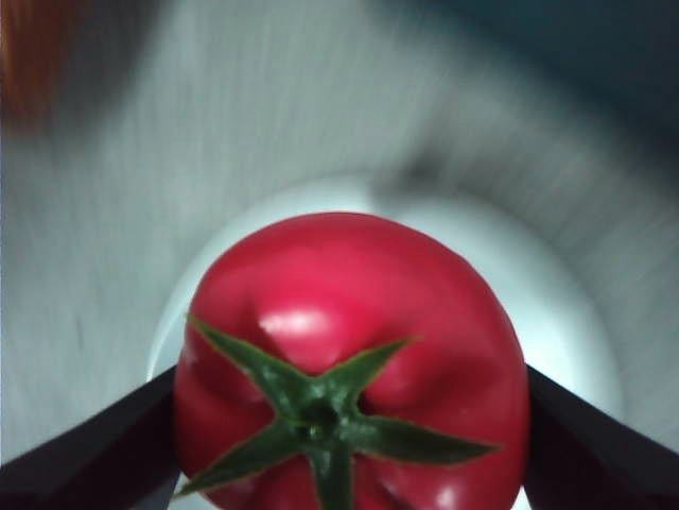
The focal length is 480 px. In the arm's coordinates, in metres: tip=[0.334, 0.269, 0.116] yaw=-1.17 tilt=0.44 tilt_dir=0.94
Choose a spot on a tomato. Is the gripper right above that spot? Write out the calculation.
Tomato: pixel (350, 351)
Where the gripper would land: (351, 368)
Error right in the picture ≈ 0.010 m
Error up in the picture ≈ 0.014 m
Picture right, in the arm's axes = (cos(yaw), sin(yaw)) = (cos(-1.17), sin(-1.17)) = (0.390, -0.921)
Picture up, in the arm's axes = (-sin(yaw), cos(yaw)) = (0.921, 0.390)
Move = error right × picture right + error up × picture up = 0.010 × (0.390, -0.921) + 0.014 × (0.921, 0.390) = (0.017, -0.004) m
Goal = tip + move = (0.334, 0.269) + (0.017, -0.004) = (0.351, 0.265) m
Length of the move = √(0.017² + (-0.004)²) = 0.017 m
Lined up (within 0.02 m)? 0.017 < 0.02, so yes
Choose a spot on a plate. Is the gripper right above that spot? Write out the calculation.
Plate: pixel (574, 307)
Where the gripper would land: (351, 368)
Error right in the picture ≈ 0.069 m
Error up in the picture ≈ 0.010 m
Picture right, in the arm's axes = (cos(yaw), sin(yaw)) = (cos(-1.17), sin(-1.17)) = (0.390, -0.921)
Picture up, in the arm's axes = (-sin(yaw), cos(yaw)) = (0.921, 0.390)
Move = error right × picture right + error up × picture up = 0.069 × (0.390, -0.921) + 0.010 × (0.921, 0.390) = (0.036, -0.060) m
Goal = tip + move = (0.334, 0.269) + (0.036, -0.060) = (0.370, 0.209) m
Length of the move = √(0.036² + (-0.060)²) = 0.070 m
Lined up (within 0.02 m)? 0.070 ≥ 0.02, so no
